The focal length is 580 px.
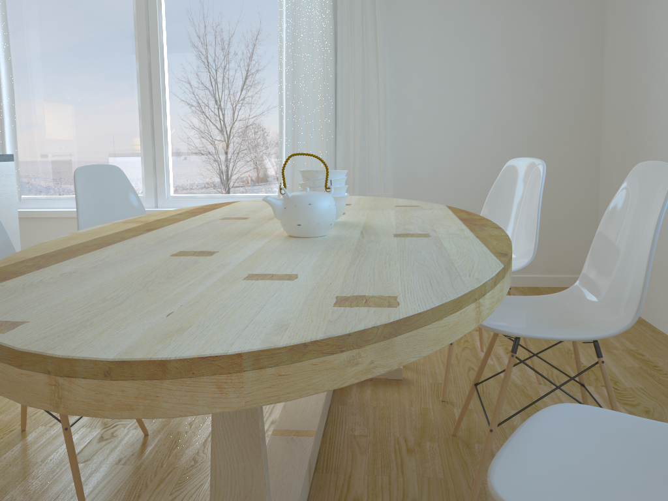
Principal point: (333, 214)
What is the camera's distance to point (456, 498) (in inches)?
61.6

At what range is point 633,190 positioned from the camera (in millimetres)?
1655

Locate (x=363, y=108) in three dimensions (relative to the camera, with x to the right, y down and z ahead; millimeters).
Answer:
(197, -699, 3828)

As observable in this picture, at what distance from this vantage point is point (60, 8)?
13.6 ft

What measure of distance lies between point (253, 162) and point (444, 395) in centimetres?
243

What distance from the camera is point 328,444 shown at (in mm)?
1861

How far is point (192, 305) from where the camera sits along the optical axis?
32.2 inches

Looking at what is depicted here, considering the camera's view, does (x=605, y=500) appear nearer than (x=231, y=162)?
Yes

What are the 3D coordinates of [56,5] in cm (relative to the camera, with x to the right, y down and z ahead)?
(-199, -149, 413)

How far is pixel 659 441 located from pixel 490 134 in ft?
10.1

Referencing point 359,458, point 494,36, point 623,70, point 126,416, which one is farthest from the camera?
point 494,36

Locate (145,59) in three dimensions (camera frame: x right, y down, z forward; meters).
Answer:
(-1.33, -1.10, 4.08)

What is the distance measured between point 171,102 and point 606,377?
136 inches

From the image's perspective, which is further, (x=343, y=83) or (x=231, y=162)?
(x=231, y=162)

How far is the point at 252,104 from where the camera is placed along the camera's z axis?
4.07 metres

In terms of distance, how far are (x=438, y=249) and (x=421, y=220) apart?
0.52 meters

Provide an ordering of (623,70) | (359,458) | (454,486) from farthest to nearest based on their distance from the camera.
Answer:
(623,70) > (359,458) > (454,486)

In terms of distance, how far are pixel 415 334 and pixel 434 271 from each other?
266 mm

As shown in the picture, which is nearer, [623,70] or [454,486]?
[454,486]

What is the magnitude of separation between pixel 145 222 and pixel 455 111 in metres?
2.58

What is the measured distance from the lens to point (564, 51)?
147 inches

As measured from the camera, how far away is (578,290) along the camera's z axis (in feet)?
5.88

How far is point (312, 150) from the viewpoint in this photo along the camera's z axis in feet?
12.7
